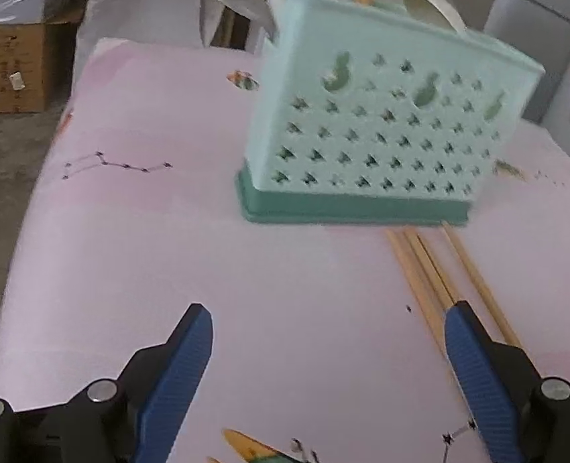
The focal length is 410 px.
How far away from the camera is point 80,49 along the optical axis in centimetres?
117.5

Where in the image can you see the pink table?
[194, 263]

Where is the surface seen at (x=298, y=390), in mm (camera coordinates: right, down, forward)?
(5, 74, 181)

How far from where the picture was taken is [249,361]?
7.38 inches

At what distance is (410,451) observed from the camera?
0.164 m

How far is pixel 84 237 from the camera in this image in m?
0.220

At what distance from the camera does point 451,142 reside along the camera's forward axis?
254 millimetres

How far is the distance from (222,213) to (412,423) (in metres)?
0.169

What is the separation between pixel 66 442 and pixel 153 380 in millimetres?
24

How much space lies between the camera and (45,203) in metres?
0.243

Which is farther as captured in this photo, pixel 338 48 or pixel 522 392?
pixel 338 48

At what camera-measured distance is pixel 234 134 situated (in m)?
0.346

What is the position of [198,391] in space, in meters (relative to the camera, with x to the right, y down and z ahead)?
(-0.039, 0.071, 0.170)

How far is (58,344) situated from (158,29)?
1.430 m

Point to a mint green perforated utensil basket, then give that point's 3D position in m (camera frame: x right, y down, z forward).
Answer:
[382,129], at (0.058, -0.061, 0.236)

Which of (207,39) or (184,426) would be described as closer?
(184,426)

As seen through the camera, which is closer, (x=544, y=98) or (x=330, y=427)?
(x=330, y=427)

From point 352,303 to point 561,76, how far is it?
221.7 cm

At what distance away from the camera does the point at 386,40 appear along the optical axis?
0.645ft
